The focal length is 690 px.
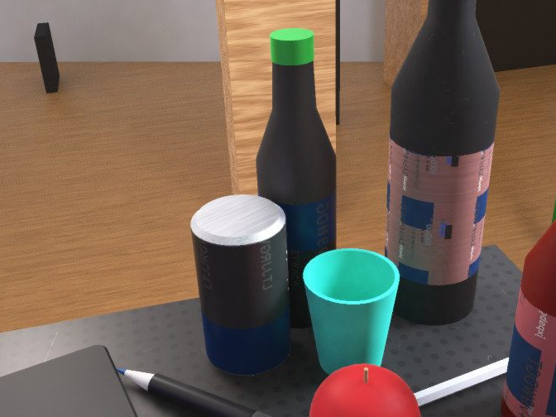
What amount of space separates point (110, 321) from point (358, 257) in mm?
217

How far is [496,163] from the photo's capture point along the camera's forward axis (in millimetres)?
2613

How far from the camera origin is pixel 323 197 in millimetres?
503

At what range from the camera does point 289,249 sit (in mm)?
518

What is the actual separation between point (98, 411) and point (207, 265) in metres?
0.125

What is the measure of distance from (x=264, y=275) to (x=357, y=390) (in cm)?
10.3

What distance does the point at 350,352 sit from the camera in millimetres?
483

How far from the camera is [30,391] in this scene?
1.607 ft

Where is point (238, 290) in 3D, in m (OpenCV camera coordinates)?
(-0.027, 0.056, 0.467)

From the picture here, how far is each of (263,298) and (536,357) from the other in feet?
0.587

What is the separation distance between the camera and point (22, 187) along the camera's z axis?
261.0 centimetres

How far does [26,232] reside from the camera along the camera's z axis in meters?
2.321

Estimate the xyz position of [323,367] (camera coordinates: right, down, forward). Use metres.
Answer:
(0.034, 0.118, 0.510)

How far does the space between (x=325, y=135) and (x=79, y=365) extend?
249 millimetres

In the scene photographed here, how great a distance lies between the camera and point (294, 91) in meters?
0.471

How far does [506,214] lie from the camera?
7.487ft

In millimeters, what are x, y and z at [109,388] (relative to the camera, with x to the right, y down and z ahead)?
(-120, 128, 489)

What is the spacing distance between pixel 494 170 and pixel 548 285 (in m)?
2.274
